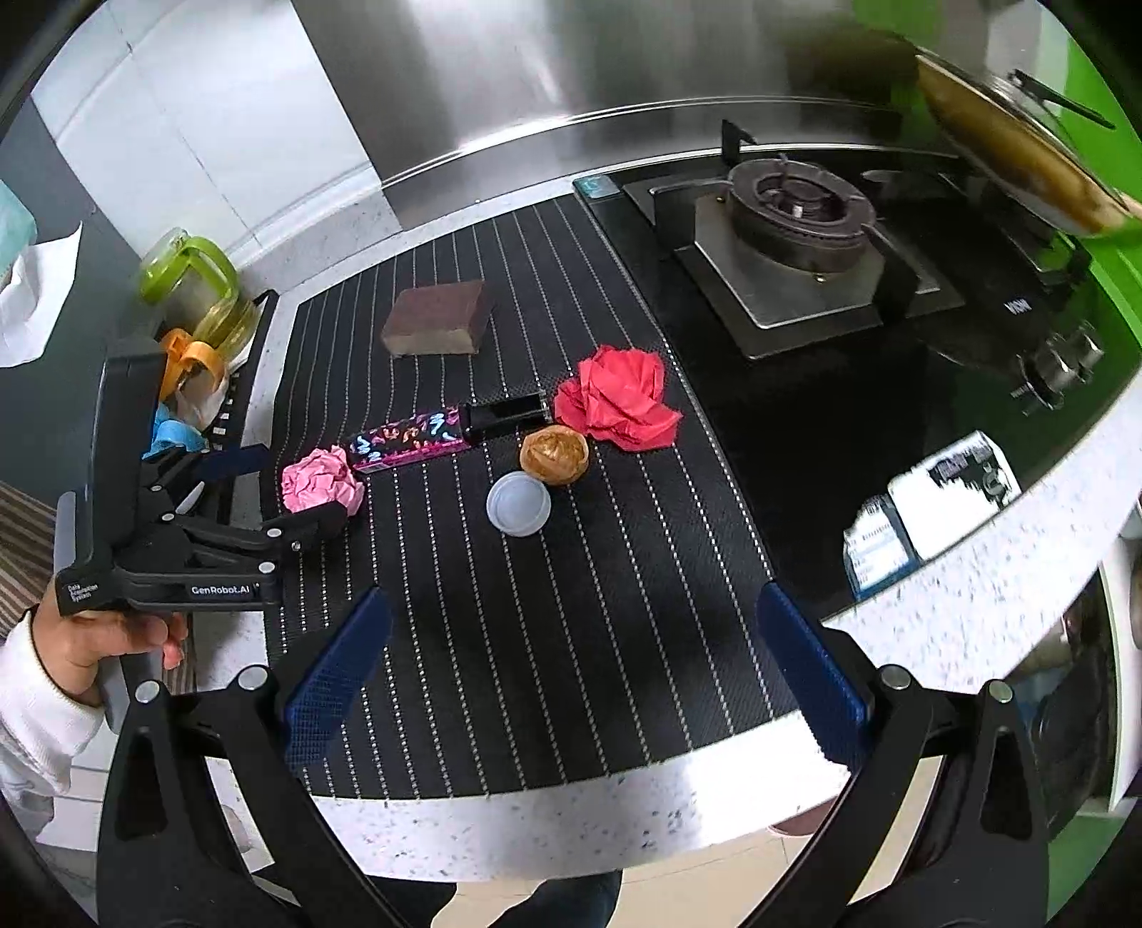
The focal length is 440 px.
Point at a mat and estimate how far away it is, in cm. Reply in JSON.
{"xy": [500, 643], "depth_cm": 20.1}
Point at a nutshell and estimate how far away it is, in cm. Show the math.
Pixel: (555, 455)
Opposite edges: (519, 455), (589, 455)
Size in pixels = 589 − 519 = 70 px
Physical size ≈ 3.7 cm
Distance from the camera = focal length × physical size ÷ size in pixels = 440 × 3.7 ÷ 70 = 23.3 cm
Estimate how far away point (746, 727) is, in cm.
16.3
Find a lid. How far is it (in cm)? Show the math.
Pixel: (519, 504)
Opposite edges: (490, 489), (546, 522)
Size in pixels = √((546 − 490)² + (522 − 489)²) = 65 px
Physical size ≈ 3.4 cm
Distance from the camera = focal length × physical size ÷ size in pixels = 440 × 3.4 ÷ 65 = 23.0 cm
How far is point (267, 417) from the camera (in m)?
0.308
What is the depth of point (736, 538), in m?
0.203
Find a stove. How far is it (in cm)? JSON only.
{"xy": [793, 236], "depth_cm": 23.7}
